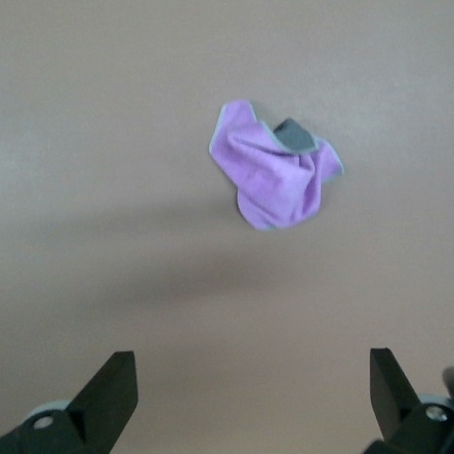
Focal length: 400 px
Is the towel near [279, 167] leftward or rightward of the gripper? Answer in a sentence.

To bring the tool in line with the towel near [279, 167], nudge it right.

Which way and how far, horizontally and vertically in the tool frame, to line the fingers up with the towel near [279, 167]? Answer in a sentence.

Aligning the claw with the towel near [279, 167] in the gripper's own frame takes 1.3 centimetres to the right and 7.3 centimetres up.

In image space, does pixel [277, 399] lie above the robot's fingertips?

No.

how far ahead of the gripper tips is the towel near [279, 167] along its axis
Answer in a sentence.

The approach-axis offset between the TCP and the towel near [279, 167] is 32.0 centimetres.

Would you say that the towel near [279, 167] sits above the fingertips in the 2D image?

Yes.

